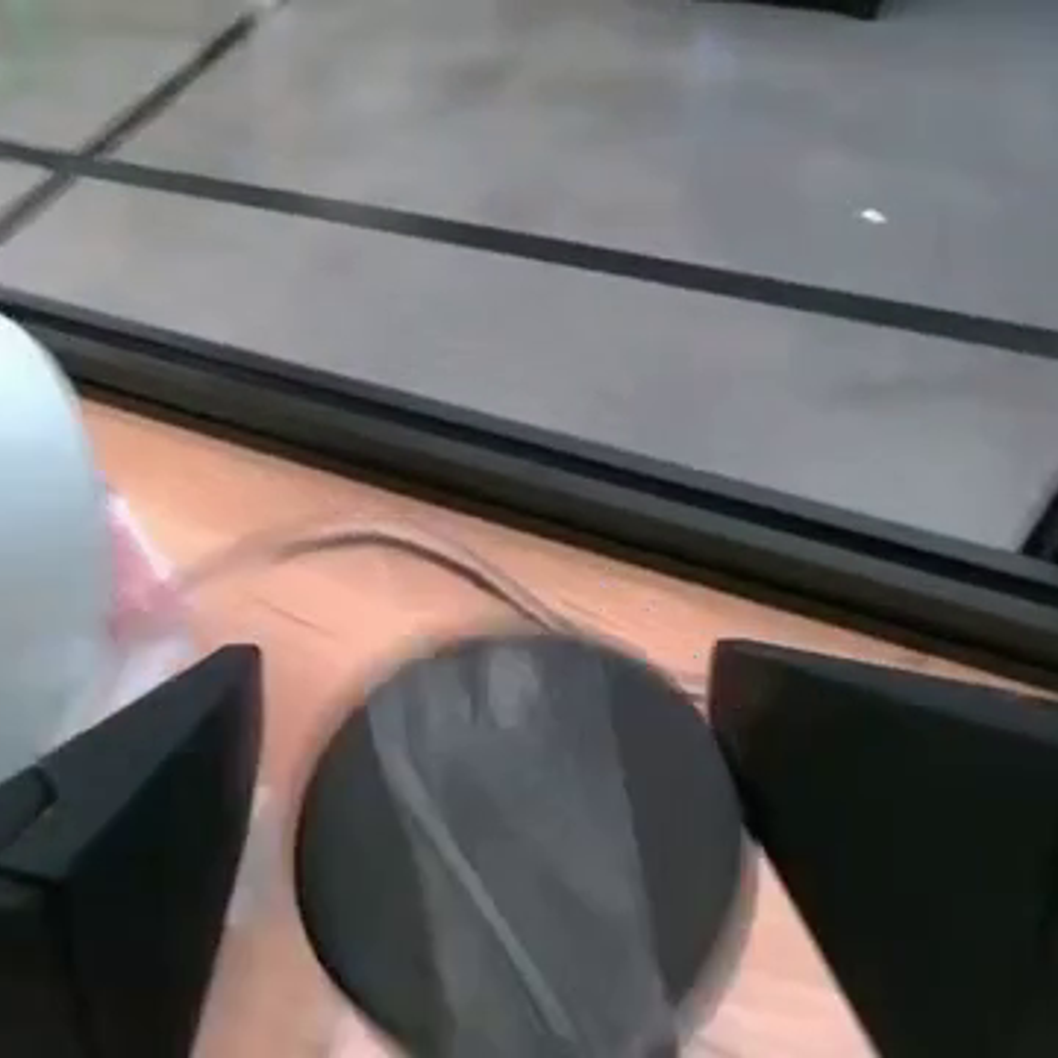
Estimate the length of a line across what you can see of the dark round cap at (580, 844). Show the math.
Actual size ~ 4.4 cm
Endpoints: (298, 844), (747, 844)
Size in the image = 747 - 298 = 449 px
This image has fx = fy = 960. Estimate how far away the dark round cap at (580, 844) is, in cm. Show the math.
Distance = focal length * actual size / size in the image = 960 * 4.4 / 449 = 9.4 cm
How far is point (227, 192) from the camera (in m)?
1.994
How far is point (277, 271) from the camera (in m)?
1.807
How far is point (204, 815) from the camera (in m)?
0.086
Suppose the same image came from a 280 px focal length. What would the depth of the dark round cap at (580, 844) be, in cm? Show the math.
Distance = focal length * actual size / size in the image = 280 * 4.4 / 449 = 2.7 cm
